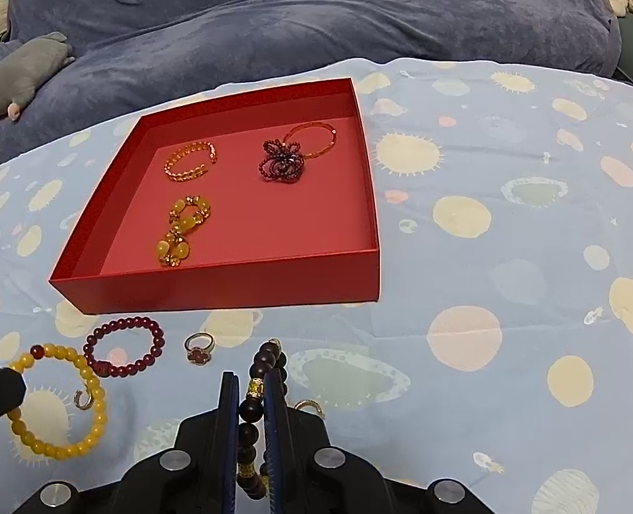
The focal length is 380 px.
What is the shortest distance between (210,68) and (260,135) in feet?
1.90

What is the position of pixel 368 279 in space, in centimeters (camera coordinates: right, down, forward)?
(3.2, 1.3, 23.2)

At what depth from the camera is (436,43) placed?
803 millimetres

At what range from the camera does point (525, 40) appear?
0.78 metres

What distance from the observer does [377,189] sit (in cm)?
32.0

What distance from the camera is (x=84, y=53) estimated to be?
1.13 m

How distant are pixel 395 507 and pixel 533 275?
227mm

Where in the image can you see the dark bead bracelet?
(253,420)

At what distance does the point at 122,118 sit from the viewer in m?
0.52

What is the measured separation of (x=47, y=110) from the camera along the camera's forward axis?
0.86 metres

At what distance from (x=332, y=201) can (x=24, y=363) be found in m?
0.25

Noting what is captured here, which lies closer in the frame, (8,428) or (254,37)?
(8,428)

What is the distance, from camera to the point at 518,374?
20.3 centimetres

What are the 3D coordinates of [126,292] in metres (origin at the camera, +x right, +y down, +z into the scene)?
(-0.133, 0.024, 0.248)

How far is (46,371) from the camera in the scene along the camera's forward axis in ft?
0.80

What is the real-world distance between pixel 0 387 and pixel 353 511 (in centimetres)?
14.6

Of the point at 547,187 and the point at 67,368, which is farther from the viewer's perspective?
the point at 547,187

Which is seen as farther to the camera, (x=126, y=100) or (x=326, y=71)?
(x=126, y=100)
